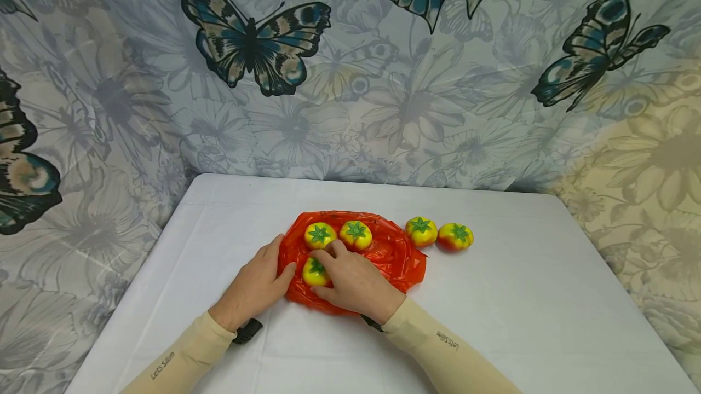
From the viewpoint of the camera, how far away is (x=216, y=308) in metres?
0.373

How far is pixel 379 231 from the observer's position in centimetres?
58.0

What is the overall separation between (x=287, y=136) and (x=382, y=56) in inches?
10.40

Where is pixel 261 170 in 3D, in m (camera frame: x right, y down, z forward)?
(-0.217, -0.079, 0.688)

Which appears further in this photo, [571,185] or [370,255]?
[571,185]

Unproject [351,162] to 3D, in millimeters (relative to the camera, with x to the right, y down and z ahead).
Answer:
(23, -102, 689)

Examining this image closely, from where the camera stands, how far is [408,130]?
22.80 inches

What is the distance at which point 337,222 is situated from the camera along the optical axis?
1.914ft

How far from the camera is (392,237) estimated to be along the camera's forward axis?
0.559m

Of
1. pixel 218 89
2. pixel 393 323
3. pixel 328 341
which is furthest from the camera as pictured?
pixel 218 89

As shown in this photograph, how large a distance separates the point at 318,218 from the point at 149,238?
1.114ft

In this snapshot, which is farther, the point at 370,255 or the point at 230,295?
the point at 370,255

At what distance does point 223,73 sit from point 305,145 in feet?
0.743

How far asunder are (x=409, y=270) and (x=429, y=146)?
0.316 meters

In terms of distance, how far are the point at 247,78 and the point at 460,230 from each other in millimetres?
535

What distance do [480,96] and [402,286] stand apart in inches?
16.61

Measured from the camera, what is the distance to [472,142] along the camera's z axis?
22.75 inches

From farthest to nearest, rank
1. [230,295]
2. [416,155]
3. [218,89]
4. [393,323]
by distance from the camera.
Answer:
[416,155] > [218,89] > [230,295] > [393,323]

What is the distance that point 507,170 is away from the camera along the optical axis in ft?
2.216

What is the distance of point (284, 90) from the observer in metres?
0.487

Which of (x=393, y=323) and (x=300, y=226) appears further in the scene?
(x=300, y=226)

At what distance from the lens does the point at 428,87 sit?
48.6 cm

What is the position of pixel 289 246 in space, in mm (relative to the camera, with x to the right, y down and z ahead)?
(-101, 106, 490)
